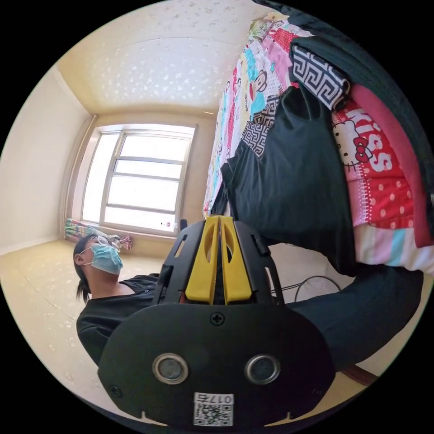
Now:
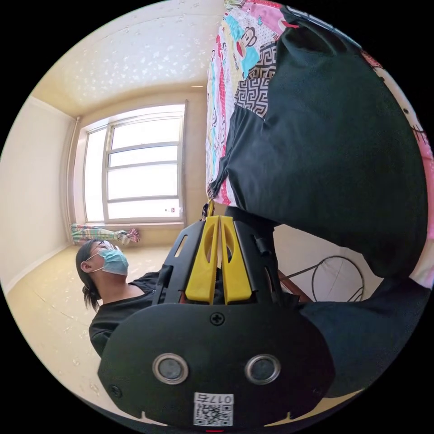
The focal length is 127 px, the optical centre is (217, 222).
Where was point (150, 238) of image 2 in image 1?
[142, 248]
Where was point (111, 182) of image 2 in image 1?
[114, 187]
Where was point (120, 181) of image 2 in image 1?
[123, 188]
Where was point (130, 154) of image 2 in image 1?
[137, 164]
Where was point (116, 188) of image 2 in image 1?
[117, 193]
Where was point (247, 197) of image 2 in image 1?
[240, 214]
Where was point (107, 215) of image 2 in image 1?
[103, 218]
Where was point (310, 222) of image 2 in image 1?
[281, 229]
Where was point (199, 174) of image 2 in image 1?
[198, 195]
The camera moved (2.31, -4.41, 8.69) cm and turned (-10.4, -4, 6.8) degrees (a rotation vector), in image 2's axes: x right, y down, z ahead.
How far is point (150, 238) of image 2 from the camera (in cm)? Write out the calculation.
Same point in image 1: (142, 248)
Lens distortion: too large to triangulate
Estimated depth ≈ 163.4 cm
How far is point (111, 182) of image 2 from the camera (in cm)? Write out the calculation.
Same point in image 1: (114, 187)
Lens distortion: too large to triangulate
Estimated depth ≈ 155.3 cm
